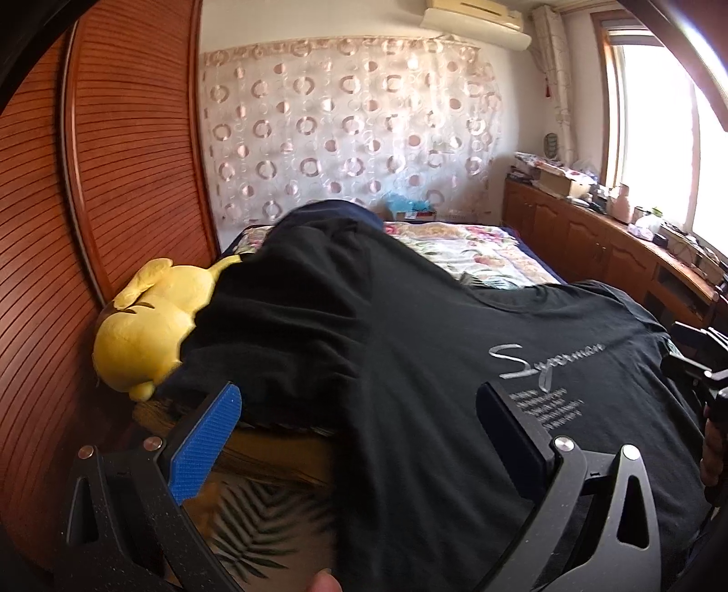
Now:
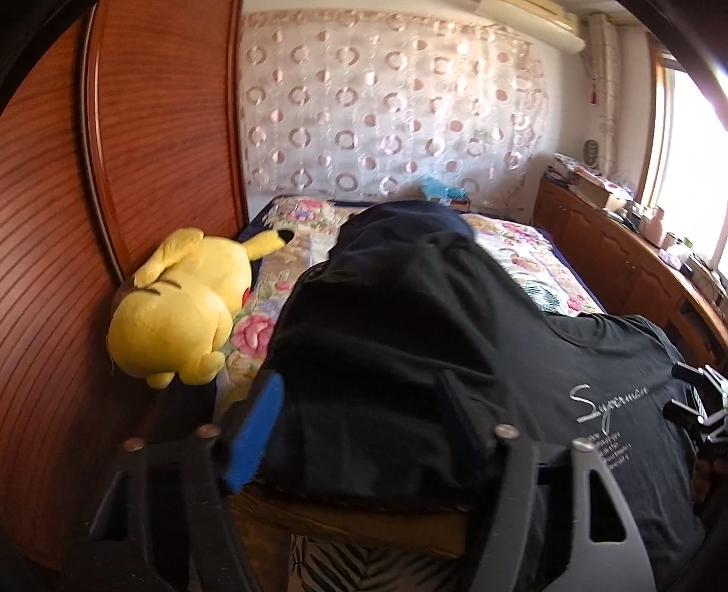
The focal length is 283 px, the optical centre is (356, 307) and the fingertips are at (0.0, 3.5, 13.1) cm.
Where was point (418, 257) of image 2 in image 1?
[292, 235]
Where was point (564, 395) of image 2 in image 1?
[481, 352]
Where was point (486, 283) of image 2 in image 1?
[372, 255]
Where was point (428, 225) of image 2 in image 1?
[322, 216]
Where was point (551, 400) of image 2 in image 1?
[458, 355]
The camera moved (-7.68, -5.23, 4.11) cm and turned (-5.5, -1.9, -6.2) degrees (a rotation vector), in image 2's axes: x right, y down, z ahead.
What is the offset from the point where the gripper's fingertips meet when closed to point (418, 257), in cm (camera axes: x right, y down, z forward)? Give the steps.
Match in image 1: (292, 235)
Lens distortion: small
Without the rotation = (292, 235) rotated by (5.5, 1.9, 6.2) degrees = (310, 200)
Shift in x = 310 - 418 = -108 px
Pixels from centre = 310 - 356 = -46 px
Depth = (focal length · move right - pixels from centre · move ahead) / shift = (283 · (-7.68) - (-46) · 4.11) / (-108) = (-2173.44 - (-189.06)) / (-108) = -1984.38 / (-108) = 18.4 cm
Right of the camera = (x - centre x) · depth / focal length = (418 - 356) · 18.4 / 283 = 4.0 cm
Down from the camera = (y - centre y) · depth / focal length = (257 - 307) · 18.4 / 283 = -3.3 cm
From the fingertips = (right, down, depth) - fingertips = (4.0, -3.3, 18.4) - (0.0, 3.5, 13.1) = (4.0, -6.8, 5.3) cm
Between the fingers? no
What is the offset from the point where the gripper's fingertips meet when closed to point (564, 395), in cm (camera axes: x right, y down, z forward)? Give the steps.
Match in image 1: (481, 352)
Lens distortion: too large to triangulate
Depth ≈ 20.4 cm
Right of the camera ≈ 19.8 cm
Down from the camera ≈ 8.4 cm
From the fingertips = (right, down, depth) - fingertips = (19.8, 8.4, 20.4) - (0.0, 3.5, 13.1) = (19.8, 4.9, 7.3) cm
Between the fingers? no
